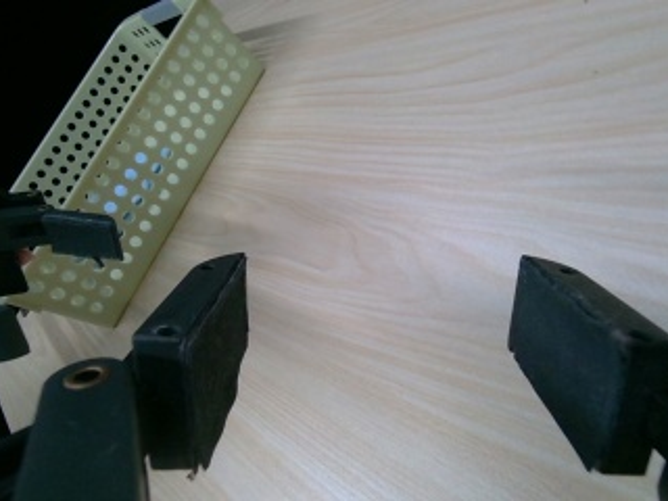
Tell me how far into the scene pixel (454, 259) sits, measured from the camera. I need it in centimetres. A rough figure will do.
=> 20 cm.
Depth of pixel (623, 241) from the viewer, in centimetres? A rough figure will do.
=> 16 cm.
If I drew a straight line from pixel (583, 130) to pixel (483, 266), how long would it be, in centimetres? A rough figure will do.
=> 7 cm.
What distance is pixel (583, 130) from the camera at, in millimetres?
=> 191 mm.
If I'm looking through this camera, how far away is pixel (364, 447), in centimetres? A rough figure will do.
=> 19 cm.
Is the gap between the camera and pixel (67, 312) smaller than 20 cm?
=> No.
